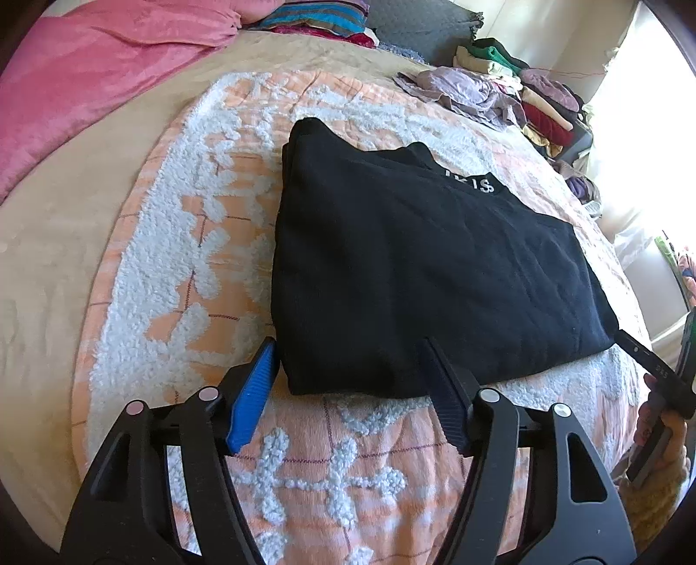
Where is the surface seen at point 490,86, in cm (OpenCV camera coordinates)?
(53.7, -71.9, 70.7)

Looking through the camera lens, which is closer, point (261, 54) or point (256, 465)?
point (256, 465)

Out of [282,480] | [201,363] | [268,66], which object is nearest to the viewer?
[282,480]

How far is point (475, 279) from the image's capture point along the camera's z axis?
6.59 inches

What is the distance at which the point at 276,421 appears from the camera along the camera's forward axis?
11.4 centimetres

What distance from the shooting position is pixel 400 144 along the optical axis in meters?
0.318

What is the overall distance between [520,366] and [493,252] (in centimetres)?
9.2

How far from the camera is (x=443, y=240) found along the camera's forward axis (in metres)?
0.179

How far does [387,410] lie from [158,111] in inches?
17.45

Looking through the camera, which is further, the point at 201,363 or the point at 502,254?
the point at 502,254

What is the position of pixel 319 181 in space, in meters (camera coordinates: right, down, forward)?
(-0.018, -0.062, 0.166)

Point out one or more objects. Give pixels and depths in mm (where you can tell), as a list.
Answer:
- folded garment [418,269]: 159 mm
- quilt [174,269]: 143 mm
- blanket [87,74]

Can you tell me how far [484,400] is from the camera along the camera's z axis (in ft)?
0.222

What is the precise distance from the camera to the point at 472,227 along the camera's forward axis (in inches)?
7.98

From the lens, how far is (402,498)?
10.5cm

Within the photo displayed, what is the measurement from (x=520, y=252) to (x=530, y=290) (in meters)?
0.044

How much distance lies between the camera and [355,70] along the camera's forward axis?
1.922 feet
